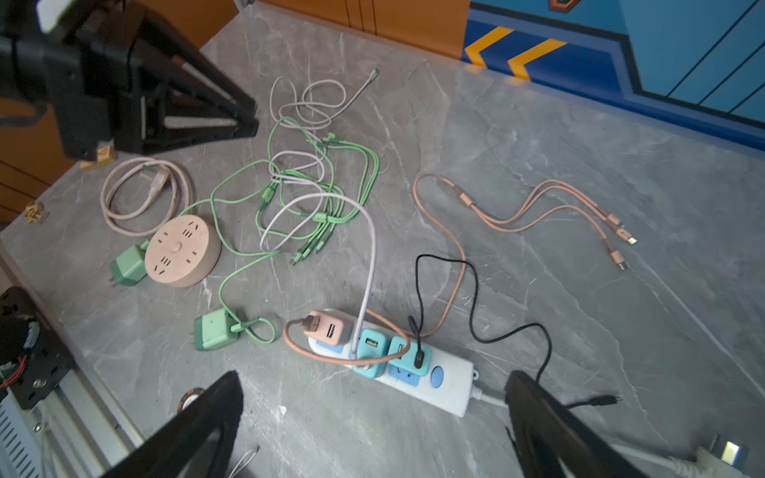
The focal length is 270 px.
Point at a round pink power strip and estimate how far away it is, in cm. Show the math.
Position in the image: (184, 246)
Edge pixels: (157, 231), (206, 275)
Span in pixels = √((206 - 157)² + (275 - 231)²) = 66 px
Physical span ≈ 10.4 cm
Depth = focal length · physical span / span in pixels = 270 · 10.4 / 66 = 42.5 cm
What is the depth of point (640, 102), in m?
0.42
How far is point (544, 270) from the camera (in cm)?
34.1
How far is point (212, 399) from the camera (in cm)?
7.9
